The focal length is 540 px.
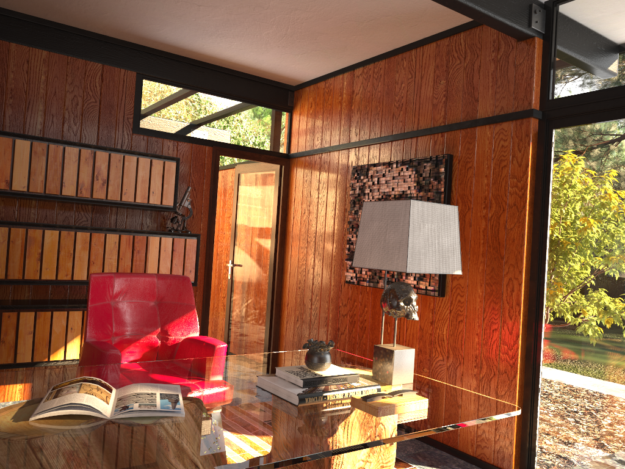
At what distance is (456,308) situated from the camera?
322 cm

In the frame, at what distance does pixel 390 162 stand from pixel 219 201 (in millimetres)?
2734

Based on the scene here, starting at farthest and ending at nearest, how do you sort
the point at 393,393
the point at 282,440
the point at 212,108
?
the point at 212,108 > the point at 393,393 > the point at 282,440

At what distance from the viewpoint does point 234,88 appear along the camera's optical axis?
177 inches

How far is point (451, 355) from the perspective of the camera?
3.23 m

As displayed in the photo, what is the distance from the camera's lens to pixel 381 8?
3.16 metres

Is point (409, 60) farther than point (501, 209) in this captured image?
Yes

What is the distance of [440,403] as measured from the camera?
1934mm

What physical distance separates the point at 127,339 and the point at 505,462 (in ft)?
7.02

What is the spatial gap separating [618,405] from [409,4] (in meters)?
2.35

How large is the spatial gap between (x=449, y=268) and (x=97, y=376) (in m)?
1.40

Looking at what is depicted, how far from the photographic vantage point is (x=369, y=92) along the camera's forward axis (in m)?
4.00

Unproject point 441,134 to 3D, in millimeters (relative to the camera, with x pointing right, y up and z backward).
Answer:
(812, 628, -3406)

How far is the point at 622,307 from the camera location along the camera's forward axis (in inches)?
100.0

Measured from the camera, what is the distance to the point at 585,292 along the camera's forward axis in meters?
2.69

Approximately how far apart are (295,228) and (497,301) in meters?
2.10

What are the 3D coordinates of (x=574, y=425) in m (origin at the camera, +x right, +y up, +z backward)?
(1.30, -0.95, -2.69)

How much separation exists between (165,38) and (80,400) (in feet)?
9.81

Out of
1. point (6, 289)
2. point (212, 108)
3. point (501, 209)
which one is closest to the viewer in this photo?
point (501, 209)

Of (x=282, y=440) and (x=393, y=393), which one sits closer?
(x=282, y=440)

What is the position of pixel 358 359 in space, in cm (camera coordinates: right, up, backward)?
(22, -60, -262)

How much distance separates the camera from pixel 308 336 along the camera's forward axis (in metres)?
4.43

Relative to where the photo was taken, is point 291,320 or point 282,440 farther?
point 291,320
